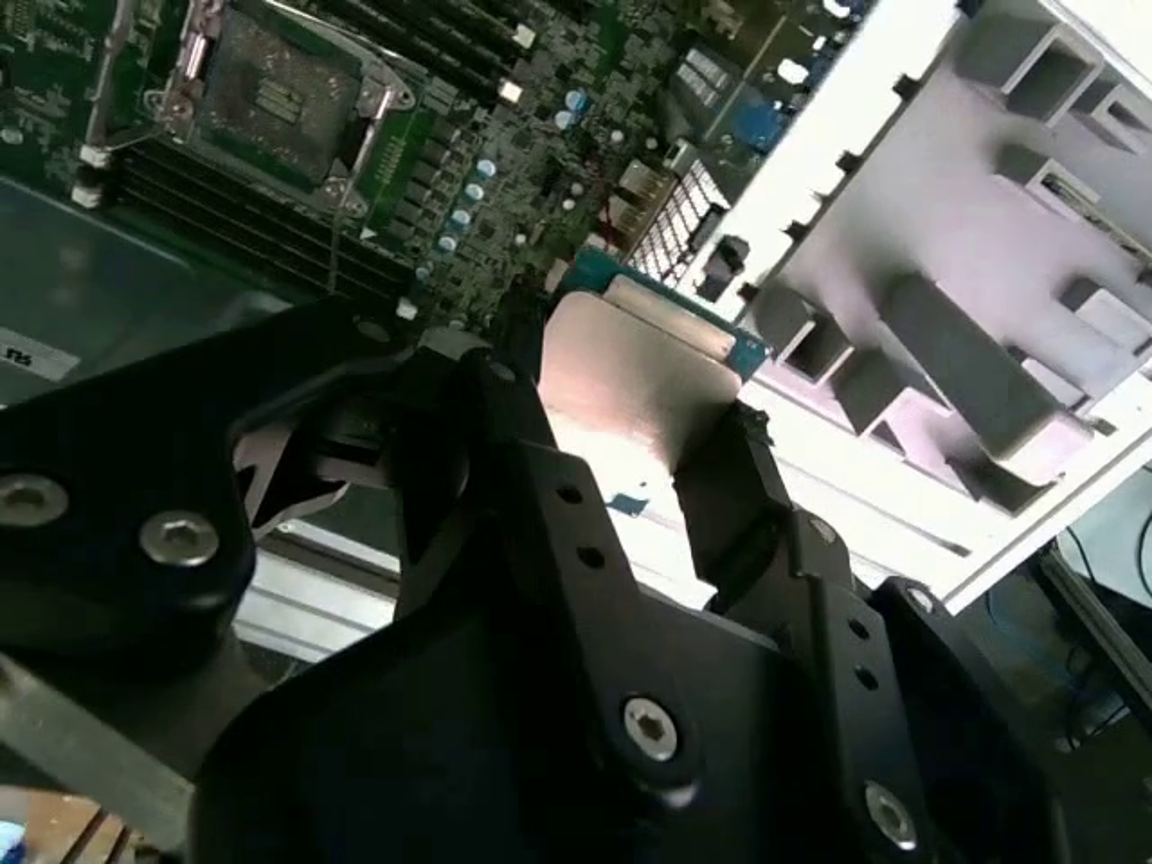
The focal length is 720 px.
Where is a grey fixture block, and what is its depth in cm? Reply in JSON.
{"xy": [1026, 431], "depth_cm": 26.4}
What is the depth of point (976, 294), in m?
0.38
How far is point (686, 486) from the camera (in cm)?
15.3
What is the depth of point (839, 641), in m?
0.09
